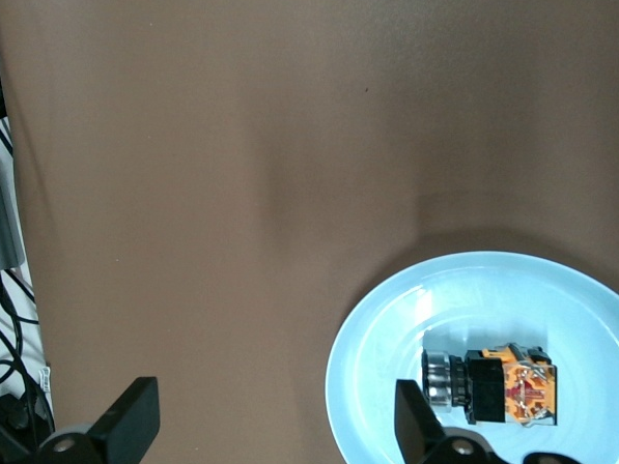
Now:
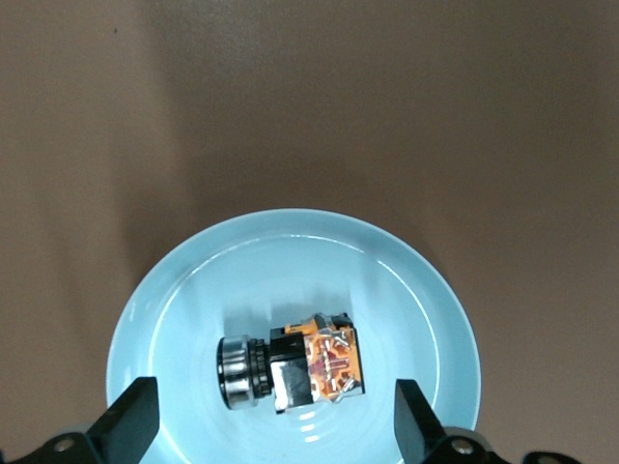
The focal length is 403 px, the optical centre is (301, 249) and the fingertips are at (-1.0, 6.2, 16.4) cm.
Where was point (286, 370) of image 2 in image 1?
[483, 389]
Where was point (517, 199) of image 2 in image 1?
out of view
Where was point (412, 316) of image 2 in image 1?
[612, 361]
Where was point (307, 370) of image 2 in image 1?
[503, 393]
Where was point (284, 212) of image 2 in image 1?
[490, 254]
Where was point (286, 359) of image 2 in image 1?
[484, 380]
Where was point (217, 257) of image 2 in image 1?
[426, 283]
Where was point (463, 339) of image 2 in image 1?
out of view
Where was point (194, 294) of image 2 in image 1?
[403, 310]
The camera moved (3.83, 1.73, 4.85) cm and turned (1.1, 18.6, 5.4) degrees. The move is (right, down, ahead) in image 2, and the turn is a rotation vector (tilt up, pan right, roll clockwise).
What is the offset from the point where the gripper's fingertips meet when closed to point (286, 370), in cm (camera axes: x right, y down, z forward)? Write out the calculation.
In image 1: (483, 389)
Lens distortion: small
Without the rotation = (483, 389) rotated by (-1.1, -18.6, -5.4) degrees = (353, 374)
Disparity in x = 353 - 286 = 67 px
Pixels from centre = 353 - 301 = 52 px
Depth = (focal length * move right - pixels from centre * move ahead) / disparity = (403 * 3.83 - 52 * 4.85) / 67 = (1543.49 - 252.2) / 67 = 1291.29 / 67 = 19.3 cm
Right of the camera = (x - centre x) * depth / focal length = (286 - 301) * 19.3 / 403 = -0.7 cm
Down from the camera = (y - centre y) * depth / focal length = (370 - 249) * 19.3 / 403 = 5.8 cm
Offset = (right, down, depth) - fingertips = (-0.7, 5.8, 19.3) - (-1.0, 6.2, 16.4) = (0.3, -0.4, 2.9) cm
Would closing now pinch that exact spot? no
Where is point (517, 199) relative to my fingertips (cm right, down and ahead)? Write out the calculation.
In image 1: out of view, so can't triangulate
Depth by eye ~ 20.5 cm
Right of the camera = (x - centre x) * depth / focal length = (517 - 301) * 20.5 / 403 = 11.0 cm
Down from the camera = (y - centre y) * depth / focal length = (199 - 249) * 20.5 / 403 = -2.5 cm
Offset = (right, down, depth) - fingertips = (11.0, -2.5, 20.5) - (-1.0, 6.2, 16.4) = (12.0, -8.7, 4.1) cm
Would closing now pinch that exact spot? no
